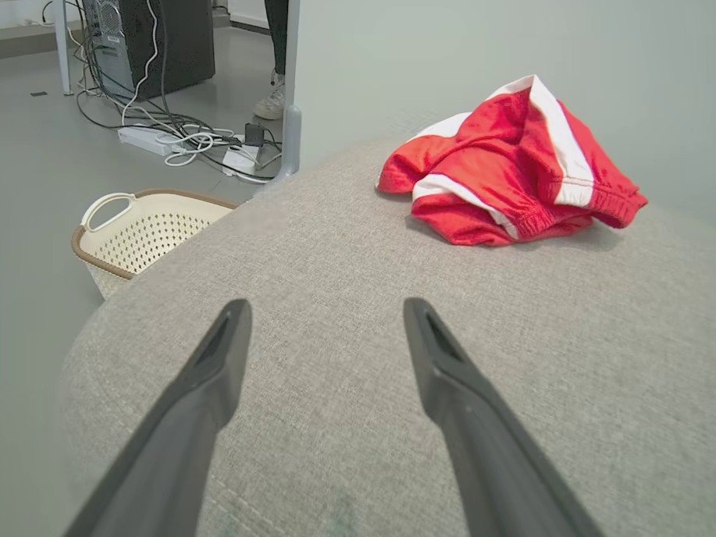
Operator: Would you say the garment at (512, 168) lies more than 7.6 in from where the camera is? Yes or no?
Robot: Yes.
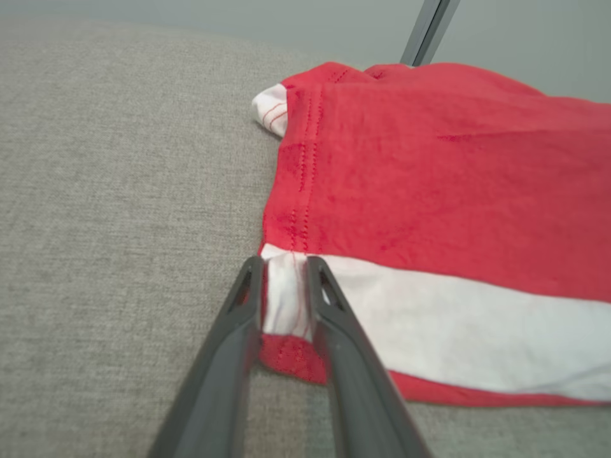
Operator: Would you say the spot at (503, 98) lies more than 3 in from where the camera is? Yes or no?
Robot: Yes.
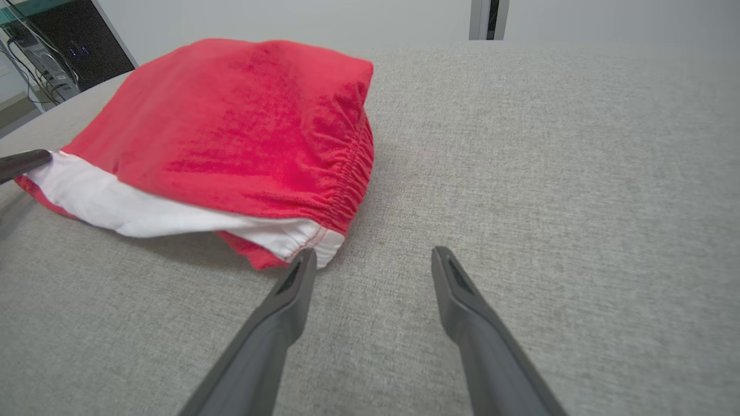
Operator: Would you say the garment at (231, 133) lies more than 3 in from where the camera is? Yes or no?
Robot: Yes.
